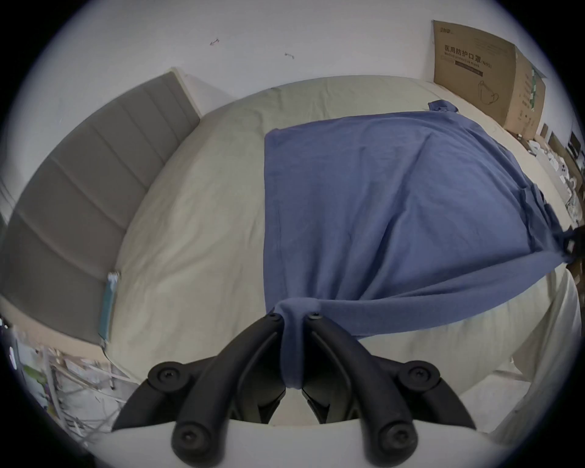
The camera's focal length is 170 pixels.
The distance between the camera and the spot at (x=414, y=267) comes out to 0.144 m.
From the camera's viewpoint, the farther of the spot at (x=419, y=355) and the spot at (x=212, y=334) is the spot at (x=212, y=334).
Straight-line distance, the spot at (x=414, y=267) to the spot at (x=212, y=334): 0.229 m.
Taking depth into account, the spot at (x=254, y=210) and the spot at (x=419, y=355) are 0.266 m apart.
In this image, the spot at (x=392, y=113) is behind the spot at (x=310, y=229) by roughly 0.116 m.
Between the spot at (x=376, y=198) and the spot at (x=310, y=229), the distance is 0.092 m.
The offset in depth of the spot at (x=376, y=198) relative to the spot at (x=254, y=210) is -0.048 m.
